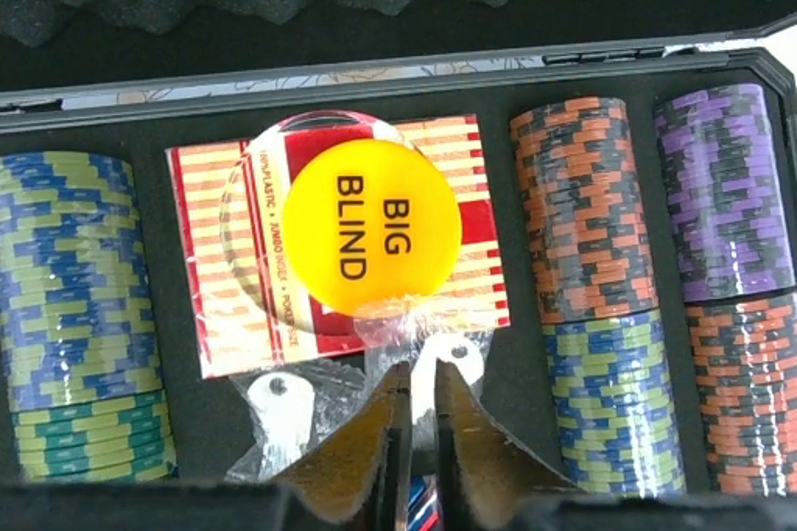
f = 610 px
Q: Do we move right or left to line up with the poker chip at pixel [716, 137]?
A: right
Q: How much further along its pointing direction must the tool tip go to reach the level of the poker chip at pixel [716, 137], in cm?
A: about 8.3 centimetres
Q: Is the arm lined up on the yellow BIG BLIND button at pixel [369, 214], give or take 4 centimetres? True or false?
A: true
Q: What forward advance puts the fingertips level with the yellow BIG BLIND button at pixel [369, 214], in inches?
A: about 1.7 inches
